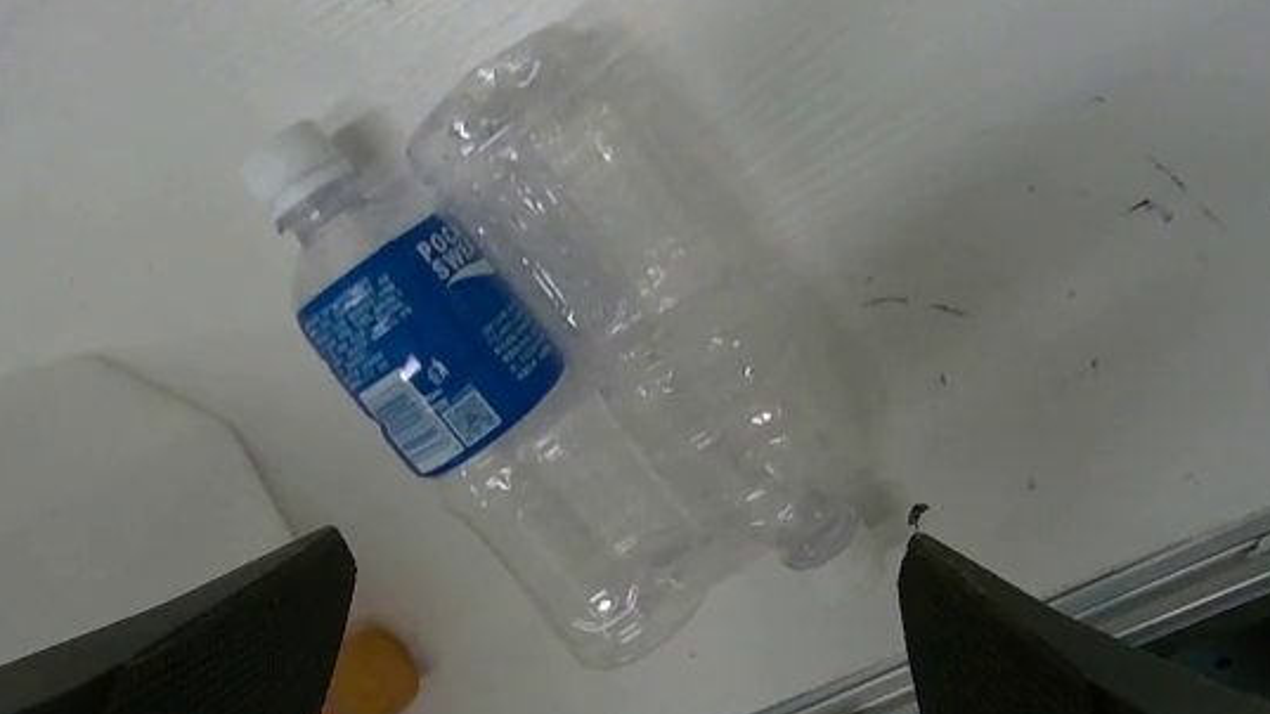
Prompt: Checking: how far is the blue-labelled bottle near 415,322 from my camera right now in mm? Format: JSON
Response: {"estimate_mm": 289}

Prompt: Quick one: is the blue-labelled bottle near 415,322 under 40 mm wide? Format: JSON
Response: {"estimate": false}

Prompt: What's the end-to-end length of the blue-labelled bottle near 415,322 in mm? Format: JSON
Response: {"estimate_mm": 239}

